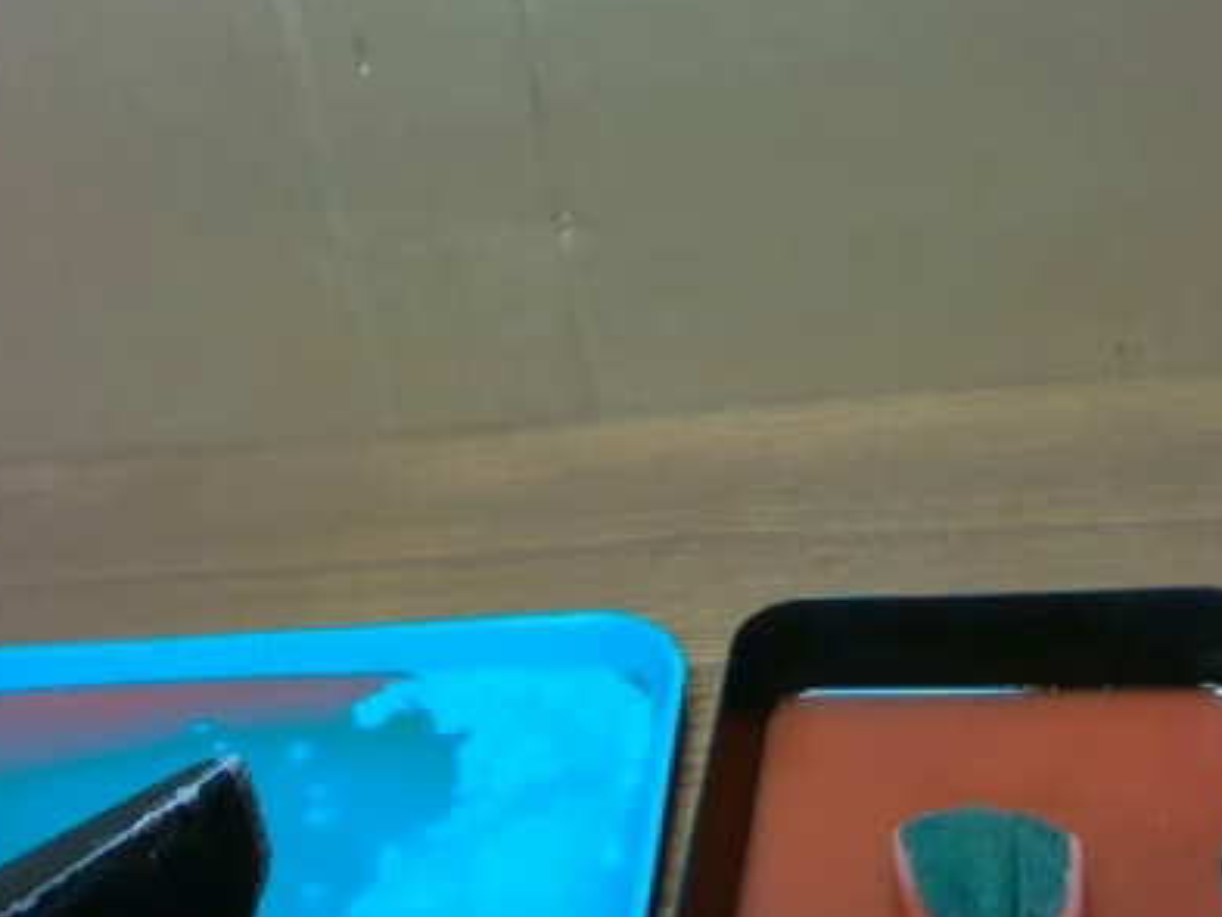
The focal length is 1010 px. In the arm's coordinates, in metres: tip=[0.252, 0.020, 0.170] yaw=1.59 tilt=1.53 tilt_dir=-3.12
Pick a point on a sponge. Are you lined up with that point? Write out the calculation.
Sponge: pixel (987, 865)
Where the gripper would land if lowered straight down: below the image
Offset right in the image ≈ 0.048 m
Offset up in the image ≈ 0.121 m
Image right, in the arm's axes = (cos(yaw), sin(yaw)) = (cos(1.59), sin(1.59)) = (-0.019, 1.000)
Image up, in the arm's axes = (-sin(yaw), cos(yaw)) = (-1.000, -0.019)
Move = offset right × image right + offset up × image up = 0.048 × (-0.019, 1.000) + 0.121 × (-1.000, -0.019) = (-0.122, 0.046) m
New position = tip + move = (0.252, 0.020) + (-0.122, 0.046) = (0.130, 0.066) m
Distance to move = √((-0.122)² + 0.046²) = 0.130 m
Lined up (within 0.02 m)? 0.130 ≥ 0.02, so no
